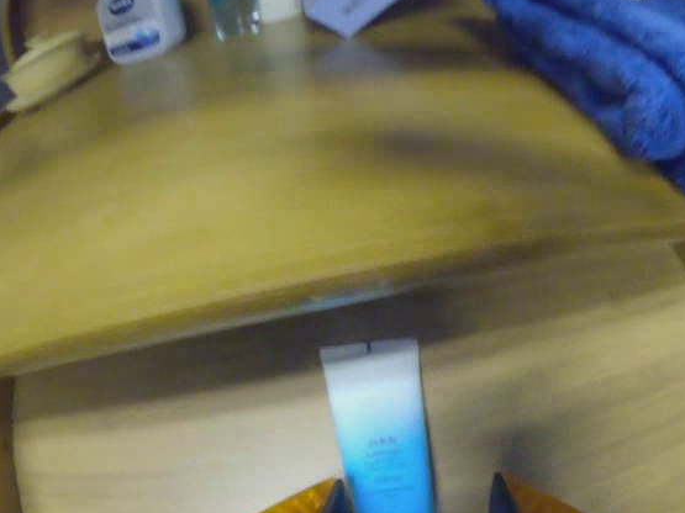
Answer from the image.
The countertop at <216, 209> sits 11.5 cm from the camera.
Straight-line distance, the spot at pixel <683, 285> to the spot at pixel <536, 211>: 18.5 cm.
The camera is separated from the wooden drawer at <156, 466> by 16.9 cm.
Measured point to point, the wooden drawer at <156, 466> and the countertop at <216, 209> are 15.8 cm apart.
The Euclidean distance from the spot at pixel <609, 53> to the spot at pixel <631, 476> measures 22.0 cm.
